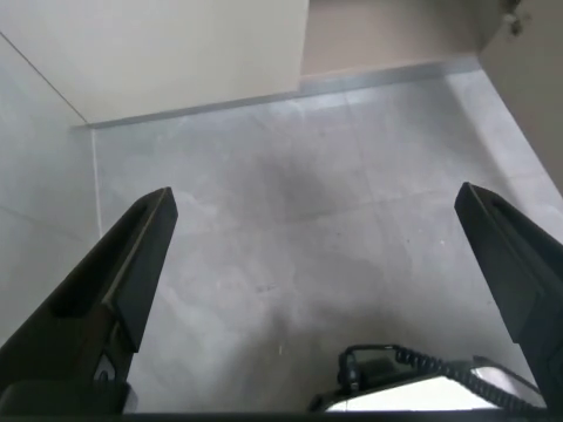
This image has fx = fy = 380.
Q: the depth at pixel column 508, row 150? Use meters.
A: about 0.827 metres
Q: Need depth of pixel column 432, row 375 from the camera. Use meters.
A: about 0.459 metres
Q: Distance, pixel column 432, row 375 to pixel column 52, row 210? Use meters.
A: about 0.604 metres
